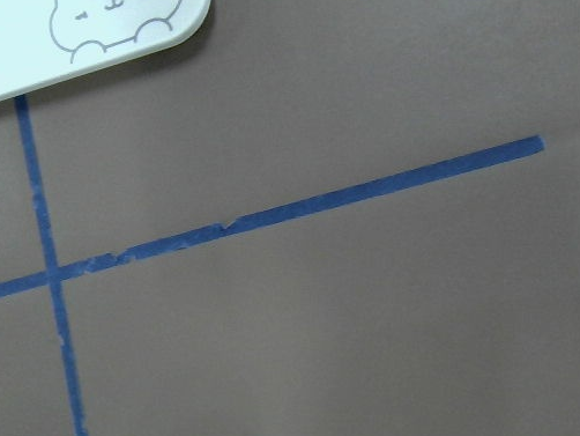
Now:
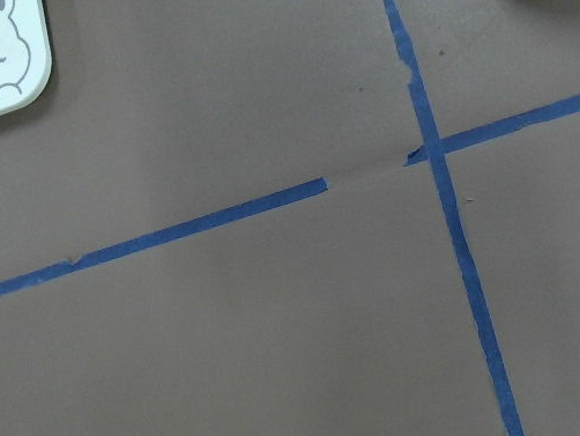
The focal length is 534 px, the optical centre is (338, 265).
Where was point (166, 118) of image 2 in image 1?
[345, 62]
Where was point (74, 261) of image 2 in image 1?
[228, 224]
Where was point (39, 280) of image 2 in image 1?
[186, 244]
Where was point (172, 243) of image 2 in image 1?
[347, 207]
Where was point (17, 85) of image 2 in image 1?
[168, 20]
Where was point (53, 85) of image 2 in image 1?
[210, 21]
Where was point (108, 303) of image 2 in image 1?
[266, 273]
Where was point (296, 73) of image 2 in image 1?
[509, 11]
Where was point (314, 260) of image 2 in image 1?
[524, 233]
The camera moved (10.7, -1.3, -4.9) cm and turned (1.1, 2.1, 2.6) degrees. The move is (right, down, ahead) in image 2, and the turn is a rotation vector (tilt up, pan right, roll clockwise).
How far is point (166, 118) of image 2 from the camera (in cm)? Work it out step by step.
Same point in image 1: (345, 62)
Lens distortion: small
Without the rotation = (345, 62) rotated by (-1.1, -2.1, -2.6) degrees = (317, 74)
Parallax in x = 317 - 166 = 151 px
Pixels from centre = 317 - 338 = -21 px
Depth = (focal length · move right - pixels from centre · move ahead) / parallax = (534 · 10.7 - (-21) · (-4.9)) / 151 = (5713.8 - 102.9) / 151 = 5610.9 / 151 = 37.2 cm
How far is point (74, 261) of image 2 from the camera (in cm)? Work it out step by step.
Same point in image 1: (228, 224)
Lens distortion: small
Without the rotation = (228, 224) rotated by (-1.1, -2.1, -2.6) degrees = (206, 240)
Parallax in x = 206 - 74 = 132 px
Pixels from centre = 206 - 338 = -132 px
Depth = (focal length · move right - pixels from centre · move ahead) / parallax = (534 · 10.7 - (-132) · (-4.9)) / 132 = (5713.8 - 646.8) / 132 = 5067 / 132 = 38.4 cm
